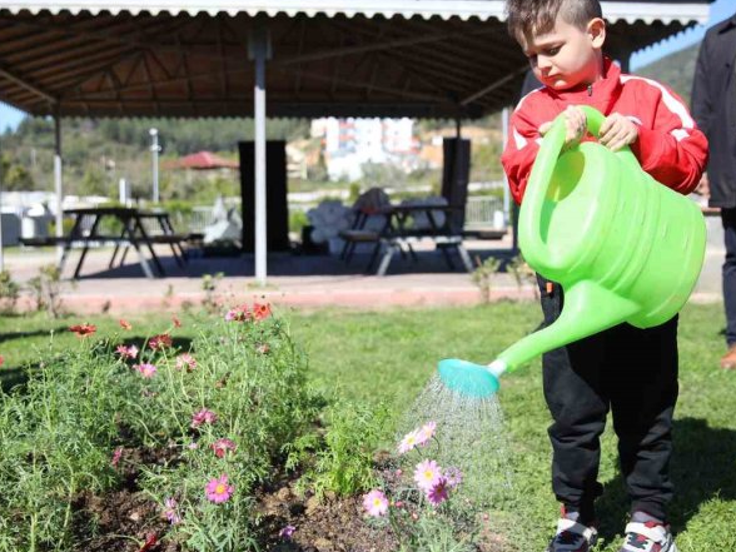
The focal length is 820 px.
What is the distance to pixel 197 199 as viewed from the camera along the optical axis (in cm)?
4470

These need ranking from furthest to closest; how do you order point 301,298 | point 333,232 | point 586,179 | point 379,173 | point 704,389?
point 379,173 > point 333,232 > point 301,298 > point 704,389 > point 586,179

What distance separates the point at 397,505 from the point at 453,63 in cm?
999

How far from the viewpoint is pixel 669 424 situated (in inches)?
86.3

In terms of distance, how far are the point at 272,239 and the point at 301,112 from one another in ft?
7.41

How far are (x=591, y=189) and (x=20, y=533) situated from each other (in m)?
1.52

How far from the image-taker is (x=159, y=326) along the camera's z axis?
5.94 meters

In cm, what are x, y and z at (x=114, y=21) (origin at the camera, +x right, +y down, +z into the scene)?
(-270, -271, 860)

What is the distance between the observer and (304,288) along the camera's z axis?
7622mm

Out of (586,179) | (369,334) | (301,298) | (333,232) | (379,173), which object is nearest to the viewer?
(586,179)

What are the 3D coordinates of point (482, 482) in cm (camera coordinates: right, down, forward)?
(35, 63, 250)

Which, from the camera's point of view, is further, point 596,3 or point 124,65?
point 124,65

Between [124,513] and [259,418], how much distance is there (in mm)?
461

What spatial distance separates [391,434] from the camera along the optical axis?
307 cm

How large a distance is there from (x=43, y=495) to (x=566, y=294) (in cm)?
130

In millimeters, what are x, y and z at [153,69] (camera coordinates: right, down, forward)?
(-3065, -2945, 11535)

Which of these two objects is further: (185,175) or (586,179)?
(185,175)

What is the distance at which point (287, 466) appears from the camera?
234 centimetres

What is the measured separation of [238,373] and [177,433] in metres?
0.33

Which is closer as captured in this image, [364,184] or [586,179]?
[586,179]

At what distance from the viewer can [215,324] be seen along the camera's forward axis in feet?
9.10

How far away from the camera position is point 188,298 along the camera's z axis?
23.0 ft

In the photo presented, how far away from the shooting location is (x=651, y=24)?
26.5ft
